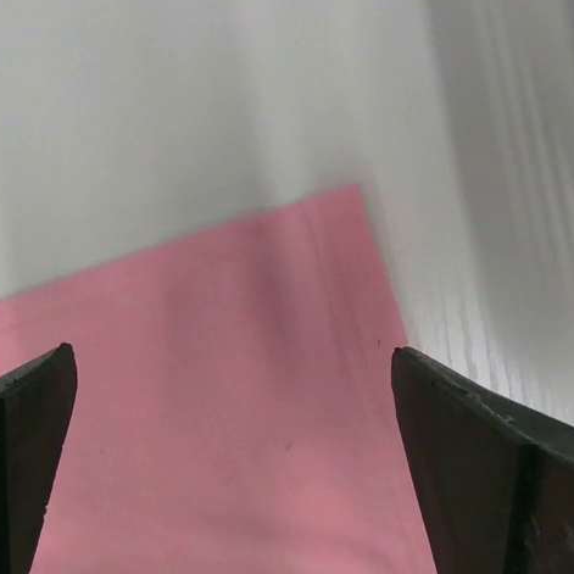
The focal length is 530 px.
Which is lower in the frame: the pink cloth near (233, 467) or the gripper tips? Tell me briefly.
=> In the frame, the pink cloth near (233, 467) appears lower than the gripper tips.
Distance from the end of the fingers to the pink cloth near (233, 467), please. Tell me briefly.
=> The gap is 8.0 centimeters.
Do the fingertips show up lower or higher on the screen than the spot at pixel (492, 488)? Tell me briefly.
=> In the picture, the fingertips appear higher than the spot at pixel (492, 488).
